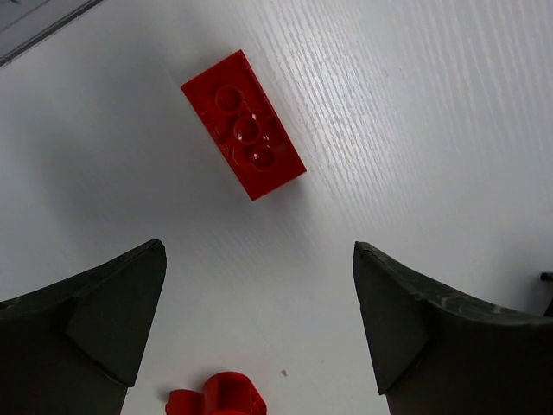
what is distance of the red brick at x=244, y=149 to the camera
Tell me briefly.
The red brick at x=244, y=149 sits about 6.4 inches away.
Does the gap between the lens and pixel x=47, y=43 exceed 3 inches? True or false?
true
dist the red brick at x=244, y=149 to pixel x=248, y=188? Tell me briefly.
Close to 0.8 inches.
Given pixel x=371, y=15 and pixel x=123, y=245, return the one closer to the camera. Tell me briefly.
I'd say pixel x=371, y=15.
